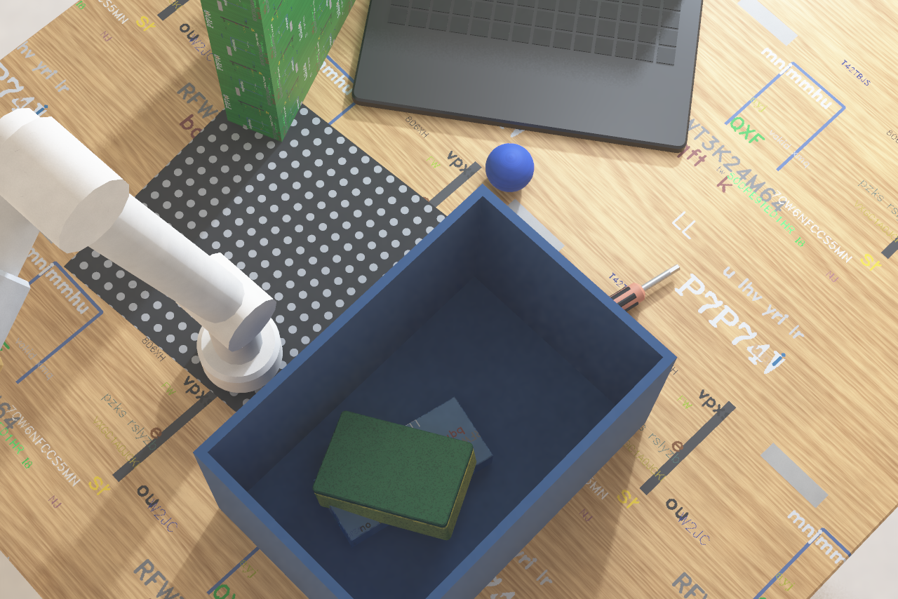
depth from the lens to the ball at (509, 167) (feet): 4.5
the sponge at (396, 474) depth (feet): 4.1
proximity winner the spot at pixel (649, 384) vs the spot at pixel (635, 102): spot at pixel (649, 384)
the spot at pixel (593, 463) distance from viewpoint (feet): 4.1
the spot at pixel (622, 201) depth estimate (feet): 4.6
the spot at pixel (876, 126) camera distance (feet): 4.7
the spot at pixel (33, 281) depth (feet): 4.5
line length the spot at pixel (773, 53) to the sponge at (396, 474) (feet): 1.8
